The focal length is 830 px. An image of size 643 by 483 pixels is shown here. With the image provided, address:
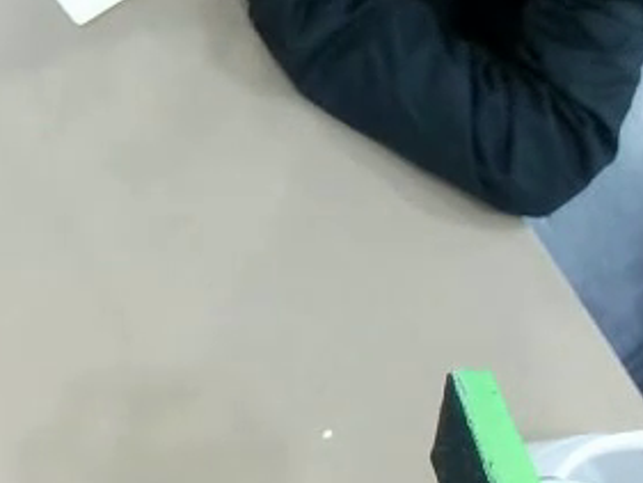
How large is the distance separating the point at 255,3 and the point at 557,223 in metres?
1.210

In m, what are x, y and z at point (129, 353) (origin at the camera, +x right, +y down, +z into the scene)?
(-0.128, 0.076, 0.544)

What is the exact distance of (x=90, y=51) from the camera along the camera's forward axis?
0.590 metres

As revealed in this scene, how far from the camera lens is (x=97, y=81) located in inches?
23.04

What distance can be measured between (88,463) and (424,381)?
0.238m

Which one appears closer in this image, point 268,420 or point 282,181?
point 268,420

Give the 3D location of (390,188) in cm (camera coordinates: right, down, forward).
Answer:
(5.1, -3.9, 61.4)

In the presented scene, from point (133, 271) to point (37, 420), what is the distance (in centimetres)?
12.1

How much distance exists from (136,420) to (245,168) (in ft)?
0.635

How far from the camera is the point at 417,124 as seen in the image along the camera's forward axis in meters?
0.581

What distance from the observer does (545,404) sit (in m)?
0.599

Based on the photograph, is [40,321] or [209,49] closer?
[40,321]

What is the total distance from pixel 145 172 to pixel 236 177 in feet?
0.214

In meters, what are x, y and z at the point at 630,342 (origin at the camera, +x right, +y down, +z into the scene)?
(0.638, 0.212, 1.638)

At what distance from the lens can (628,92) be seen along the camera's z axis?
0.589 m

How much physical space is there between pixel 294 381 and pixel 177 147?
0.184m

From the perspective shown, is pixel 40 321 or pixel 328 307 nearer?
pixel 40 321

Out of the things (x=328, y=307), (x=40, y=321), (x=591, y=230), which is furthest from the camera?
(x=591, y=230)

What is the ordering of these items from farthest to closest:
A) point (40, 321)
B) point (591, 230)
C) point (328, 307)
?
point (591, 230), point (328, 307), point (40, 321)

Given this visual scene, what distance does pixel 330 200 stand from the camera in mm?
602

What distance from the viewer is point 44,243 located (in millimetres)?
548

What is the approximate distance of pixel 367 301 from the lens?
0.588 m

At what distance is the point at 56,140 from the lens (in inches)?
22.36
